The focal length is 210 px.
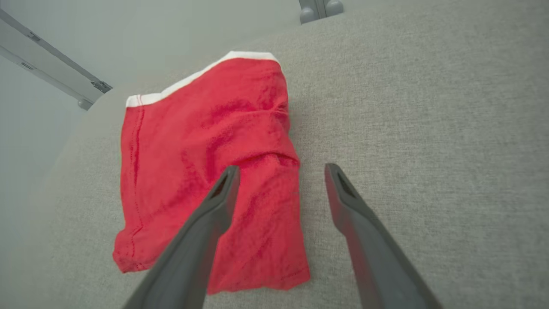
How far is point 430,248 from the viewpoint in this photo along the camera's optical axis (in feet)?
0.404

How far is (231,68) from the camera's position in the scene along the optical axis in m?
0.155

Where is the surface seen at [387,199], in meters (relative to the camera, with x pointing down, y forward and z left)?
(0.031, 0.143, -0.077)

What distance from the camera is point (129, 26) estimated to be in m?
0.669

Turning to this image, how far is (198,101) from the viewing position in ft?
0.522

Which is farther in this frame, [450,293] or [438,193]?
[438,193]

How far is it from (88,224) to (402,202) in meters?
0.353

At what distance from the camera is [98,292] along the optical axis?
0.216m

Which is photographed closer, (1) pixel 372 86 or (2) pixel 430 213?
(2) pixel 430 213

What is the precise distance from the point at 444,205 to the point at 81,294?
36.2 cm

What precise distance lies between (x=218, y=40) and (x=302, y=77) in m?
0.554

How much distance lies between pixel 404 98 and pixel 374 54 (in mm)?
63

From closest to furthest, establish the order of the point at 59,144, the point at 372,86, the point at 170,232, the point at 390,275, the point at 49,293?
1. the point at 390,275
2. the point at 170,232
3. the point at 372,86
4. the point at 49,293
5. the point at 59,144

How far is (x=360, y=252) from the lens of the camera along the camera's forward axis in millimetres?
71

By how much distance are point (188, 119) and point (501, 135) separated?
21.6cm

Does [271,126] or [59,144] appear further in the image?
[59,144]

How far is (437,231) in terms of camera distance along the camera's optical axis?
0.411 feet

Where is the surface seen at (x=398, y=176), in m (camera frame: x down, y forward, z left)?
(0.015, 0.146, -0.086)

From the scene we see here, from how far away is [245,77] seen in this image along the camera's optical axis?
152mm

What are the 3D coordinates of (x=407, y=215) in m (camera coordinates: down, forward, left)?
(0.040, 0.135, -0.085)

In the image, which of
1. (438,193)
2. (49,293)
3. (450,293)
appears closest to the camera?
(450,293)

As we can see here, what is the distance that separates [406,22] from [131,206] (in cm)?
31.5

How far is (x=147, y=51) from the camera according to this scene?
29.66 inches
